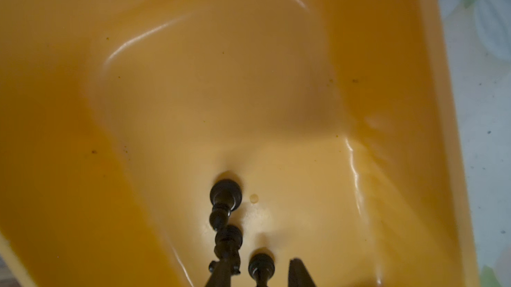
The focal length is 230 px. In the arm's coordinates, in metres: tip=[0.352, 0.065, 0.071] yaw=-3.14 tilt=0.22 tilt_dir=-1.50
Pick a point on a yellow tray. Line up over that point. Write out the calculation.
Yellow tray: pixel (154, 58)
Where the gripper would land: (258, 200)
Gap right in the image ≈ -0.057 m
Gap up in the image ≈ 0.081 m
Image right, in the arm's axes = (cos(yaw), sin(yaw)) = (cos(-3.14), sin(-3.14)) = (-1.000, -0.002)
Image up, in the arm's axes = (-sin(yaw), cos(yaw)) = (0.002, -1.000)
Move = gap right * image right + gap up * image up = -0.057 * (-1.000, -0.002) + 0.081 * (0.002, -1.000) = (0.057, -0.081) m
New position = tip + move = (0.352, 0.065) + (0.057, -0.081) = (0.409, -0.016) m
Distance to move = sqrt(0.057^2 + (-0.081)^2) = 0.099 m
Lined up already (within 0.02 m)? 0.099 >= 0.02, so no
